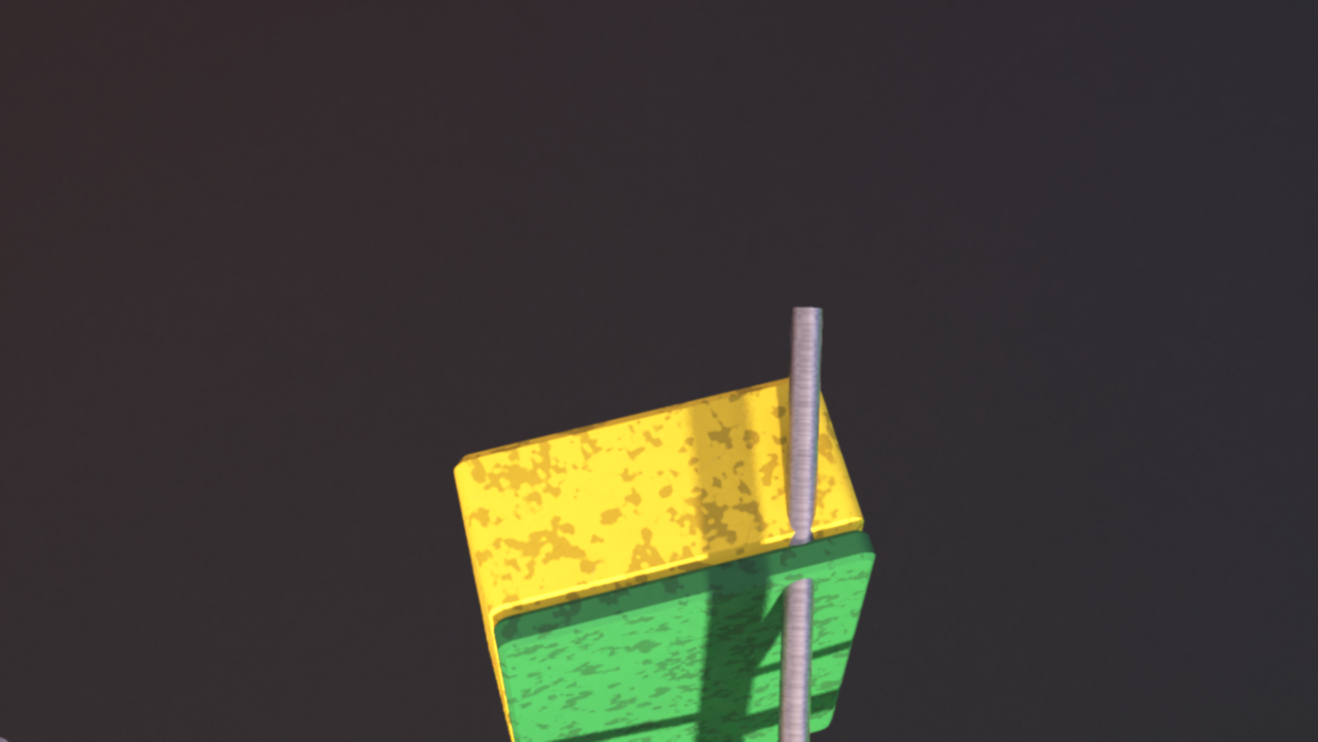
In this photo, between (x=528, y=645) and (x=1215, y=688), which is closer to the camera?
(x=528, y=645)

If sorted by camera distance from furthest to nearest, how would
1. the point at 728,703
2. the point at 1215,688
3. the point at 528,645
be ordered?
the point at 1215,688 > the point at 728,703 > the point at 528,645

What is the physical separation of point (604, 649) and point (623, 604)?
0.050 feet

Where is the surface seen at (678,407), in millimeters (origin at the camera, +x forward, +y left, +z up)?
(405, -4, -7)

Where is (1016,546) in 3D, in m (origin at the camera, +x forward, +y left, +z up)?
(1.625, -0.268, -0.132)

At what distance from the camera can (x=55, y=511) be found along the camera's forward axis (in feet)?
5.335

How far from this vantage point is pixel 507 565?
39.0 centimetres

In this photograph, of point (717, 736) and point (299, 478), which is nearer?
point (717, 736)

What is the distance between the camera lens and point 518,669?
1.298 feet

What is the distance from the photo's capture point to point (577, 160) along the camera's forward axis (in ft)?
5.802

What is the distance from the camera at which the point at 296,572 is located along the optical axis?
1.607 m

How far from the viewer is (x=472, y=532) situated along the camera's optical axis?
0.395 meters

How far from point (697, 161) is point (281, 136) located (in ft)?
1.123

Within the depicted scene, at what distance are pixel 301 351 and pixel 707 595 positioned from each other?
1.333 metres

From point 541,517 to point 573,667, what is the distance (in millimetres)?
30

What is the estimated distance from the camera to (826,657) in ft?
1.442

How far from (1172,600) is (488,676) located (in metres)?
0.510

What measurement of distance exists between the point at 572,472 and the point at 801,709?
6.0cm

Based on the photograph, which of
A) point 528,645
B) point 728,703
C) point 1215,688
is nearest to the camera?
point 528,645

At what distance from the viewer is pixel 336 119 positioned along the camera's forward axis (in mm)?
1783

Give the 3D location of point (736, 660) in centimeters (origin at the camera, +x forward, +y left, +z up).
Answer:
(42.5, -1.5, -5.7)

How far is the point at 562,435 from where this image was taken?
15.83 inches

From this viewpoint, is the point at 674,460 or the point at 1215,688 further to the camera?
the point at 1215,688
